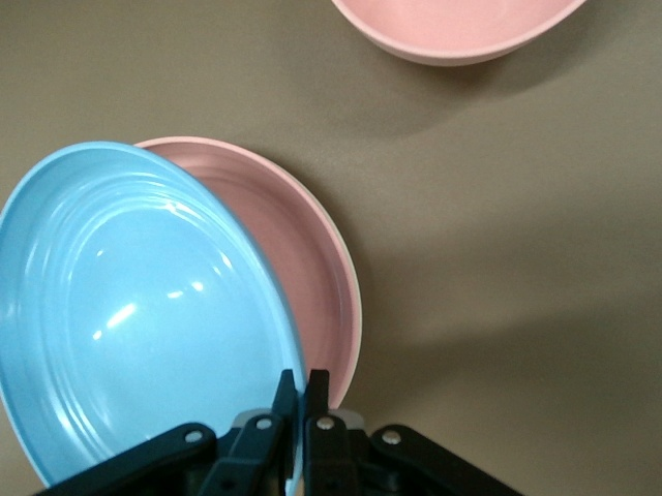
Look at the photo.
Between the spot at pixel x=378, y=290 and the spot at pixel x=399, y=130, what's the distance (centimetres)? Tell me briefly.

Around 9.4 centimetres.

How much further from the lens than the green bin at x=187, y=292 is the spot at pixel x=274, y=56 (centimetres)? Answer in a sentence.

I don't see any green bin in this image.

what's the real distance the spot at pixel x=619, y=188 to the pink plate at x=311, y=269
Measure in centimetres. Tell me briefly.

Estimated: 17.0 centimetres.

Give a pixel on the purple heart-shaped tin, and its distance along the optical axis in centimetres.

I don't see the purple heart-shaped tin anywhere in the frame.

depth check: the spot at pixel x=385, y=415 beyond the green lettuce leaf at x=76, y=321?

The camera can't see the green lettuce leaf from here.

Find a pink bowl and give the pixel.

x=455, y=25

